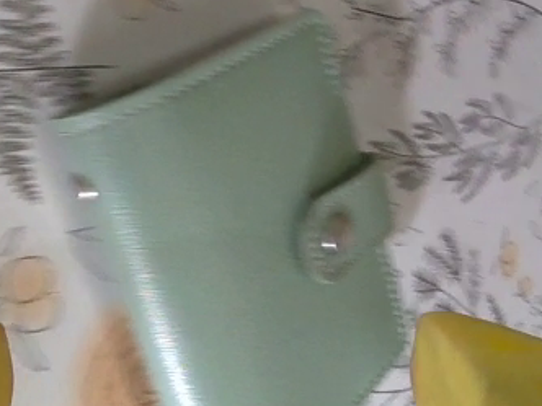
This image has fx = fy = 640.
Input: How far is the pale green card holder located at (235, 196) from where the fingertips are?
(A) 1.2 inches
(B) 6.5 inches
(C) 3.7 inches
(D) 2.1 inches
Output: (D) 2.1 inches
